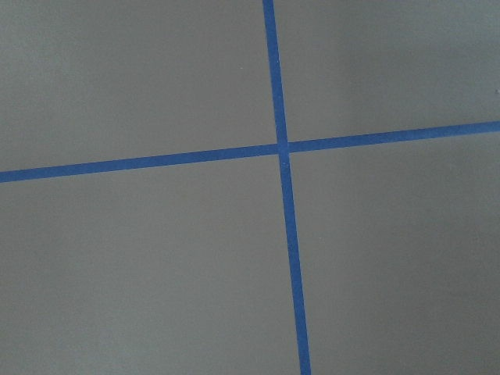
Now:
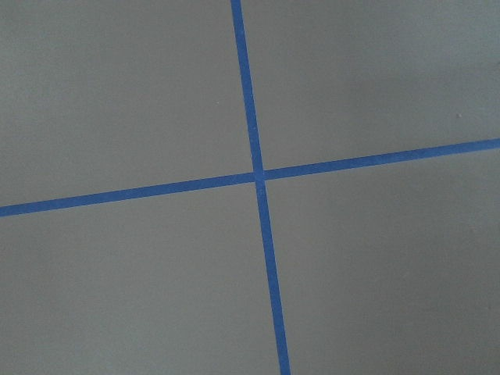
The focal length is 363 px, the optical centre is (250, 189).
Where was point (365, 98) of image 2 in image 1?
[399, 68]
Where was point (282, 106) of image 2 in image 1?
[310, 74]
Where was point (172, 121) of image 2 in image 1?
[192, 86]
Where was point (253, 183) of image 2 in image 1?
[276, 156]
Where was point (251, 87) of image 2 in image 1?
[277, 53]
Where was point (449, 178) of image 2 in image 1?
[484, 157]
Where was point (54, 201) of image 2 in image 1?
[64, 167]
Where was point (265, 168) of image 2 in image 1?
[289, 139]
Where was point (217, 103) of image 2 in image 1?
[241, 68]
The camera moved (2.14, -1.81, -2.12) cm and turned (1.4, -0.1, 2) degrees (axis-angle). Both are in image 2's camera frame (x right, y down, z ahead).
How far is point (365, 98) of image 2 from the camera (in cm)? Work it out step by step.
In image 1: (399, 68)
Lens distortion: small
Without the rotation = (399, 68) rotated by (-1.4, 0.1, -2) degrees = (394, 73)
Parallax in x = 394 - 365 = 29 px
Pixels from centre = 394 - 250 = 144 px
Depth = (focal length · move right - pixels from centre · move ahead) / parallax = (363 · 2.14 - 144 · (-2.12)) / 29 = (776.82 - (-305.28)) / 29 = 1082.1 / 29 = 37.3 cm
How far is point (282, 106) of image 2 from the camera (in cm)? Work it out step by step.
In image 1: (310, 74)
Lens distortion: small
Without the rotation = (310, 74) rotated by (-1.4, 0.1, -2) degrees = (306, 82)
Parallax in x = 306 - 282 = 24 px
Pixels from centre = 306 - 250 = 56 px
Depth = (focal length · move right - pixels from centre · move ahead) / parallax = (363 · 2.14 - 56 · (-2.12)) / 24 = (776.82 - (-118.72)) / 24 = 895.54 / 24 = 37.3 cm
